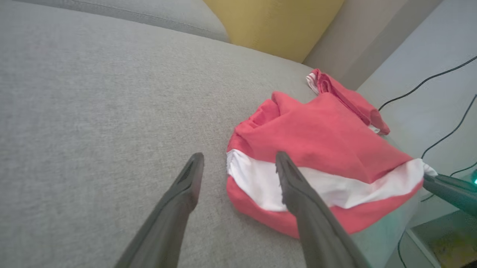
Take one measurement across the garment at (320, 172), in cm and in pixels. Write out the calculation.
Real size: about 15.5 cm
Opposite edges: (259, 107), (369, 225)
Size in the image = sqrt((369 - 259)^2 + (225 - 107)^2) = 161 px
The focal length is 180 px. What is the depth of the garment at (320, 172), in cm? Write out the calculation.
Depth = focal length * real size / size in the image = 180 * 15.5 / 161 = 17.3 cm
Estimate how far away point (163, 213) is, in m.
0.068
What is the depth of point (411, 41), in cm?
67.4
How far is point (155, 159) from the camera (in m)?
0.141
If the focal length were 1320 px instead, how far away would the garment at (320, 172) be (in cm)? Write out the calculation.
Depth = focal length * real size / size in the image = 1320 * 15.5 / 161 = 127.1 cm
